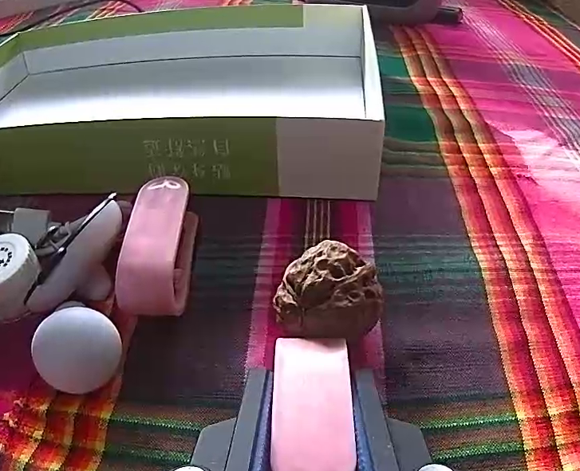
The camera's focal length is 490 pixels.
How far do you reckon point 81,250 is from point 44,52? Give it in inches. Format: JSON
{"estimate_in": 9.2}

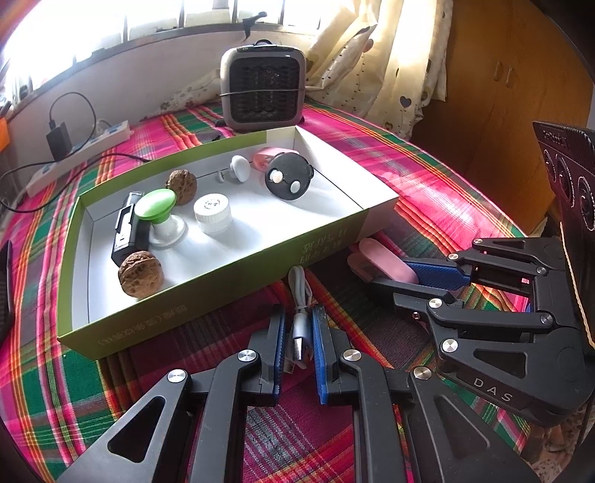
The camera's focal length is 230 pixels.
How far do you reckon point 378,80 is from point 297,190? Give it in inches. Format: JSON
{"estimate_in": 27.1}

